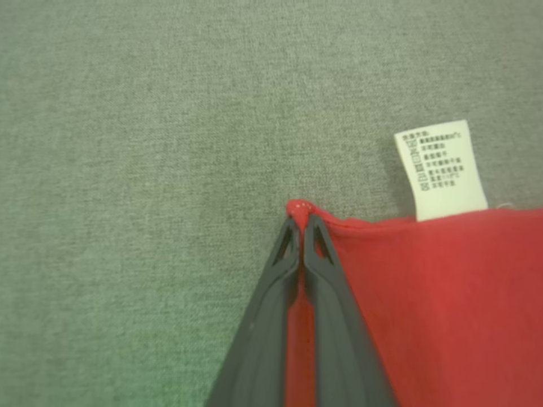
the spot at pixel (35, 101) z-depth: 0.128 m.
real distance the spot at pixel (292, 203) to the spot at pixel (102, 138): 0.083 m.
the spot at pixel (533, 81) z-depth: 0.115 m.
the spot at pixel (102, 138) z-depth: 0.120 m.
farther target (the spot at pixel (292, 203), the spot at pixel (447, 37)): The spot at pixel (447, 37).
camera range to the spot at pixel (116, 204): 0.109 m.
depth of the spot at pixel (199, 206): 0.107 m.
